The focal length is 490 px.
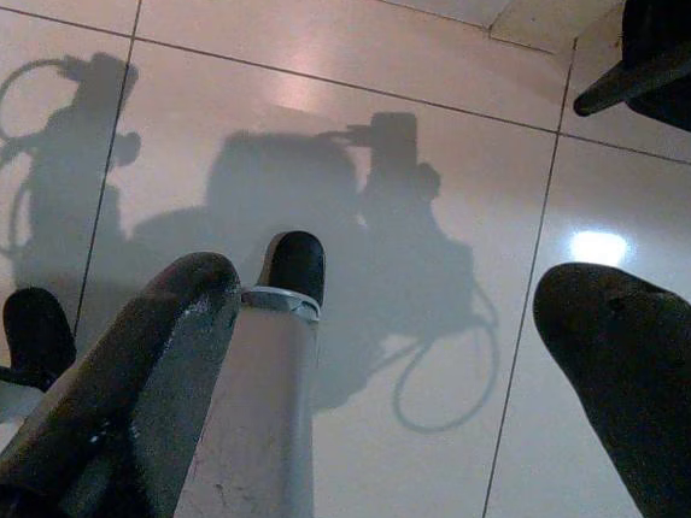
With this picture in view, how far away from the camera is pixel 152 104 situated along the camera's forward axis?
596 mm

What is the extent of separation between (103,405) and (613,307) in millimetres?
75

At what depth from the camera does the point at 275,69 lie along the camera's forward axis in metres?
0.601

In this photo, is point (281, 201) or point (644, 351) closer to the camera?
point (644, 351)

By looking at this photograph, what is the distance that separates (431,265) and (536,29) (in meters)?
0.325

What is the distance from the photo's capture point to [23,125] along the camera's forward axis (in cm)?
58.6

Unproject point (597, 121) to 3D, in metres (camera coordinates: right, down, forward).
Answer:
(0.335, -0.183, 0.639)

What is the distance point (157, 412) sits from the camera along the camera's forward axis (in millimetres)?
66

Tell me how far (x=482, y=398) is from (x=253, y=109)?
0.482 metres

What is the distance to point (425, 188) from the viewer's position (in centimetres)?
62.7

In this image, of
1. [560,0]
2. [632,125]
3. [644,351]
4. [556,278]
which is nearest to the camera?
[644,351]

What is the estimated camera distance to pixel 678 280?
660mm

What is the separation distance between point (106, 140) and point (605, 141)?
64.1cm

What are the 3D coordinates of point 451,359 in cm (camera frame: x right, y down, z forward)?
(14.2, 13.4, 65.1)

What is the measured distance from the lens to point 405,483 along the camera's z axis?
66.0 centimetres

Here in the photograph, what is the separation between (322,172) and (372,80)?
133mm

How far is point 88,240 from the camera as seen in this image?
60.7 centimetres

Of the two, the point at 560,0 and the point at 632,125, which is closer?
the point at 560,0

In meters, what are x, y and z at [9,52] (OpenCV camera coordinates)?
(-0.402, -0.247, 0.580)

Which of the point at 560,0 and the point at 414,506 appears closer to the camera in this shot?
the point at 560,0

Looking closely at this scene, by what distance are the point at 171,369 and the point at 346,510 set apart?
2.191 ft

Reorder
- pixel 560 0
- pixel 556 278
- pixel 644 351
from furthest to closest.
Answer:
1. pixel 560 0
2. pixel 556 278
3. pixel 644 351

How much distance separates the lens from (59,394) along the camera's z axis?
62 mm
